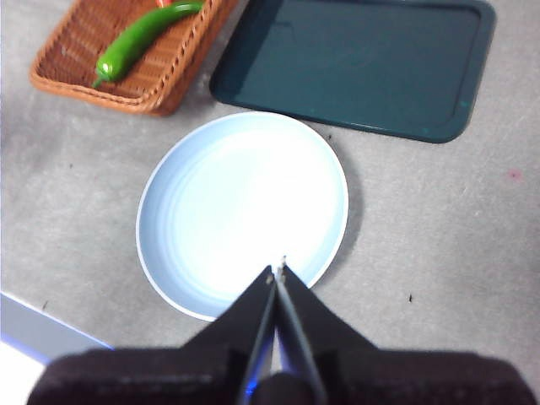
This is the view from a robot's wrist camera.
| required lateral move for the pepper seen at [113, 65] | left |
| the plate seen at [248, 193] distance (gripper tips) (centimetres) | 25.1 |
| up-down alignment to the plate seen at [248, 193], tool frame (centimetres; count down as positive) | 5.5 |
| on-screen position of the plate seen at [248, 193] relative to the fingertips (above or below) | above |
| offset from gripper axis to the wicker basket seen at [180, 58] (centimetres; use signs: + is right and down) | -9.4, -6.7 |
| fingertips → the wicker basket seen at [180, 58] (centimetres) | 31.5 |
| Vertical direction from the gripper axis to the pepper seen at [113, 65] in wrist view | up |
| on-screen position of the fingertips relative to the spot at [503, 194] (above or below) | below |
